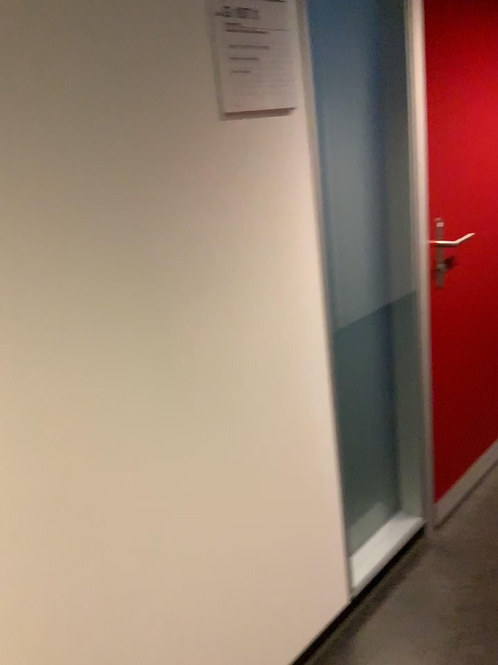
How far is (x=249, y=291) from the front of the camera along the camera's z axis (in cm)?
122

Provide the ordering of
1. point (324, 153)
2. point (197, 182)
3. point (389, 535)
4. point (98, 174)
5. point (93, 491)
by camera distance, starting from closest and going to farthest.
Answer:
point (98, 174)
point (93, 491)
point (197, 182)
point (324, 153)
point (389, 535)

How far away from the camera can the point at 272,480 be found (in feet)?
4.48

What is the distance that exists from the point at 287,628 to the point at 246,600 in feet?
0.79

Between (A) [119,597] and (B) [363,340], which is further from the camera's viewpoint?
(B) [363,340]

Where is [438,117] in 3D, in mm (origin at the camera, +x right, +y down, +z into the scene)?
(596, -651, 1737)

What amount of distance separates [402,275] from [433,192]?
30cm

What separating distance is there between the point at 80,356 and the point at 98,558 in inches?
15.3

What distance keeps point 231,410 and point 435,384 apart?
107 centimetres

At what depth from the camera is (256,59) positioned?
114 centimetres

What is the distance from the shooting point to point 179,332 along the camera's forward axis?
1.10 metres

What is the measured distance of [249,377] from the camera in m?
1.25

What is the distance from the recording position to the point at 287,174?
4.14ft

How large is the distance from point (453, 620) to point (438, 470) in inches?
22.5

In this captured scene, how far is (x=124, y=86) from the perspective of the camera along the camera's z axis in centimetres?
94

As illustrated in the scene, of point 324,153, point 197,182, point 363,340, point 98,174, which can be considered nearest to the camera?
point 98,174

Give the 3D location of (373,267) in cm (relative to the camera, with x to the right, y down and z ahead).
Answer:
(40, -18, 176)

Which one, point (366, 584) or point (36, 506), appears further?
point (366, 584)

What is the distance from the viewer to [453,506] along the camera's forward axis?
218 centimetres

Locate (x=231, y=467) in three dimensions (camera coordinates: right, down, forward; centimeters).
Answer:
(-4, 32, 125)

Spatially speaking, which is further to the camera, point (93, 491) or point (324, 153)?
point (324, 153)

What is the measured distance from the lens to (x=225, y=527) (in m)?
1.27

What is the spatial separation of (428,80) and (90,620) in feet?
5.37
